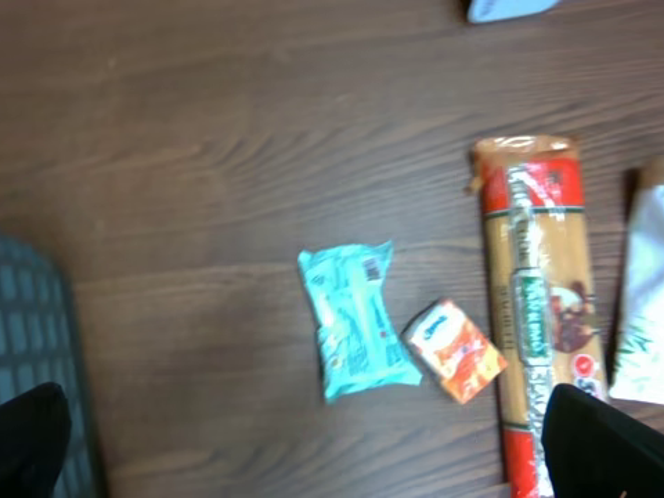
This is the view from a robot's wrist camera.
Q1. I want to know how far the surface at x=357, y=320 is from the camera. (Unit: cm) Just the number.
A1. 38.5

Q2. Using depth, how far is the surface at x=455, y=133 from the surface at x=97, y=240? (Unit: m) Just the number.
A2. 0.358

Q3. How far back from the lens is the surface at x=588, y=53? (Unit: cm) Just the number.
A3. 45.8

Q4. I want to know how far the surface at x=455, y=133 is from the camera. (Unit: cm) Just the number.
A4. 44.1

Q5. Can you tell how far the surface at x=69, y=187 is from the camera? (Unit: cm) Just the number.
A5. 41.8

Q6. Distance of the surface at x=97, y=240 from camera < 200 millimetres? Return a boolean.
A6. false

